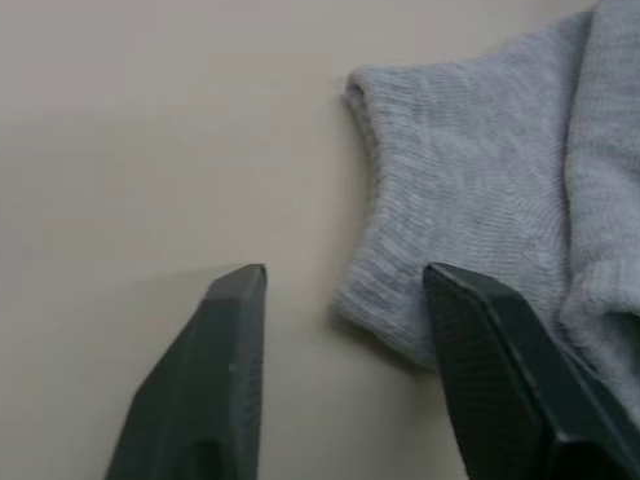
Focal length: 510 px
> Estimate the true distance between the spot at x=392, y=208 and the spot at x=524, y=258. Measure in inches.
1.2 in
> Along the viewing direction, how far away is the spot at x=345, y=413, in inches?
3.7 in
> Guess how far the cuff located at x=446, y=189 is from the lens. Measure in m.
0.107 m
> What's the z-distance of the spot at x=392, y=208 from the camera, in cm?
10.1 cm
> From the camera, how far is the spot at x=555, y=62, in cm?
13.3 cm
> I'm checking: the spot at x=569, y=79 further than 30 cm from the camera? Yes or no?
no
